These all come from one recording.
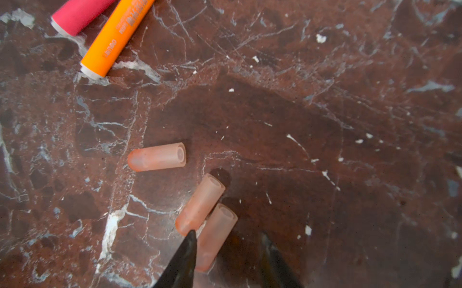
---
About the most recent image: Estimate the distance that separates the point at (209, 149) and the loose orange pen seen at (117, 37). 10.6 cm
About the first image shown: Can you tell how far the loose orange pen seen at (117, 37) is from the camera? 12.2 cm
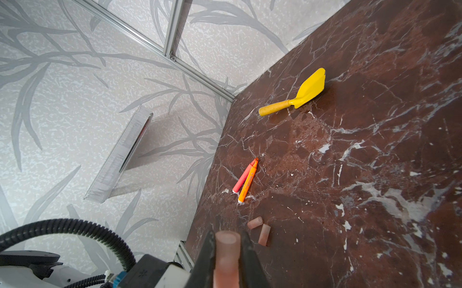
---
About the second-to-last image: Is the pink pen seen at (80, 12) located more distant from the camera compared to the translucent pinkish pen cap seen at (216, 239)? yes
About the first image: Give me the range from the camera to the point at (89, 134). 13.4 cm
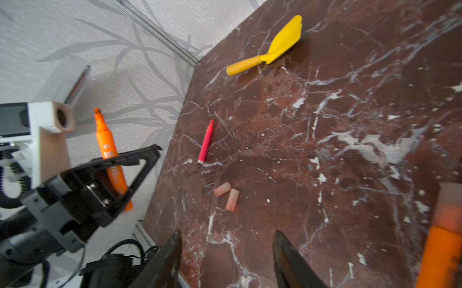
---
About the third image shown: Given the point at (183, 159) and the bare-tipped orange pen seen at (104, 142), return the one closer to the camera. the bare-tipped orange pen seen at (104, 142)
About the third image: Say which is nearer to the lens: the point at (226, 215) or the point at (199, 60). the point at (226, 215)
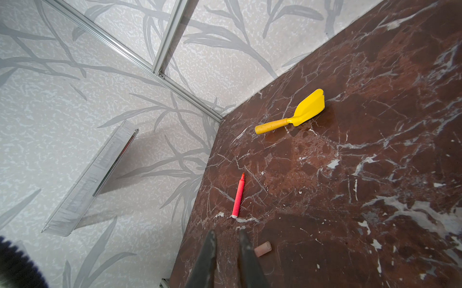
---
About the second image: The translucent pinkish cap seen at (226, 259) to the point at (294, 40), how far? 66.0 cm
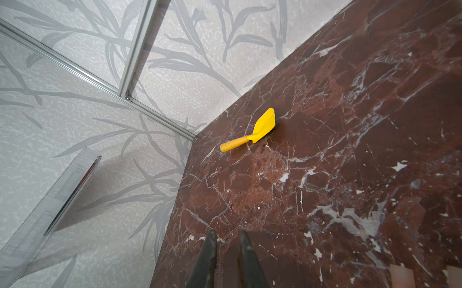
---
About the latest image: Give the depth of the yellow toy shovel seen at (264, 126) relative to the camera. 41.2 cm
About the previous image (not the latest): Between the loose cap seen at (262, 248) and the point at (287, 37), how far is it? 57.3 cm
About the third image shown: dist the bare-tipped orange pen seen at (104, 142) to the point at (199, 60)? 74.8 cm
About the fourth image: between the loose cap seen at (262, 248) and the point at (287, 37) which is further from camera the point at (287, 37)
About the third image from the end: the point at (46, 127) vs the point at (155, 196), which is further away the point at (155, 196)
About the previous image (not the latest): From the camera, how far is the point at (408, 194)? 20.4 cm
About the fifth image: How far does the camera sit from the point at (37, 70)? 61.9 cm
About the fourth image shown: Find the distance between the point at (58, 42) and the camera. 60.8 cm
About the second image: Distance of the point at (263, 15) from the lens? 52.4 cm
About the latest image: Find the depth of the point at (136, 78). 69.8 cm
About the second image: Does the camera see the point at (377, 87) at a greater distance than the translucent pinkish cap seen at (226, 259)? yes
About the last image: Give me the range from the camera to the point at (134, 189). 68.9 cm
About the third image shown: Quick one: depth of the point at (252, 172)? 29.7 cm
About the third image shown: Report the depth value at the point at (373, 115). 19.0 cm
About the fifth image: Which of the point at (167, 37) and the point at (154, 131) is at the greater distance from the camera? the point at (154, 131)
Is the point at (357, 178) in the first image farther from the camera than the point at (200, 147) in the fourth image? no
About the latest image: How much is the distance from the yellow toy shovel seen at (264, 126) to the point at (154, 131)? 62.6 cm
